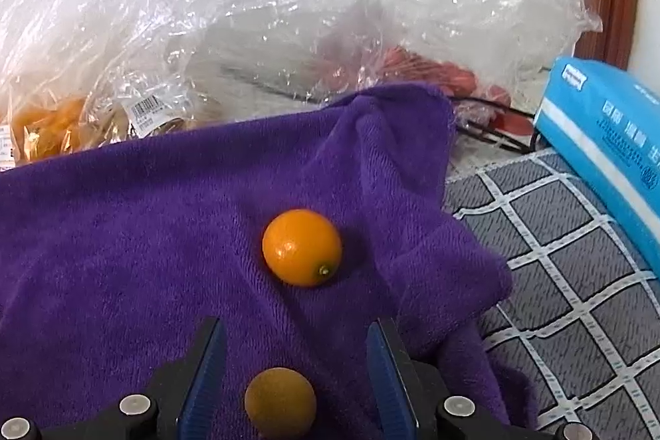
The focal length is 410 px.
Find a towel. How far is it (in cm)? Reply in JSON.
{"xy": [104, 237], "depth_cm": 21.7}
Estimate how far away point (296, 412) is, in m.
0.120
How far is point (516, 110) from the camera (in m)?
0.267
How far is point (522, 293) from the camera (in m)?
0.166
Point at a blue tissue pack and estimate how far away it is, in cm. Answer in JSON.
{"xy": [649, 177], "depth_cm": 14.8}
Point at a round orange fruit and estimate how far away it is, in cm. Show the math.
Pixel: (301, 247)
Edges: (261, 249), (343, 249)
Size in pixels = 343 − 261 = 82 px
Physical size ≈ 3.5 cm
Depth = focal length × physical size ÷ size in pixels = 410 × 3.5 ÷ 82 = 17.5 cm
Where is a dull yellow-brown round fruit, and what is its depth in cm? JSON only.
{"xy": [281, 403], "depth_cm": 12.1}
